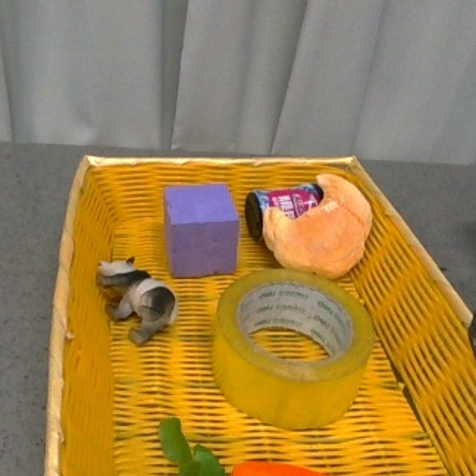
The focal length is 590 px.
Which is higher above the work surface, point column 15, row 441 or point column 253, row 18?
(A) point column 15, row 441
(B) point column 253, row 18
B
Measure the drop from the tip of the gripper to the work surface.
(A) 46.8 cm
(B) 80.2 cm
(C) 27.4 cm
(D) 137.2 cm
C
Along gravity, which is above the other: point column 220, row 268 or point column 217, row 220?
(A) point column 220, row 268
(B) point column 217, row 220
B
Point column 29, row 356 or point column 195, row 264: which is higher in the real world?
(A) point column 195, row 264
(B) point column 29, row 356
A
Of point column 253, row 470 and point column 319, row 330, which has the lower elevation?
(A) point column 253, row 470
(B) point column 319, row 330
B
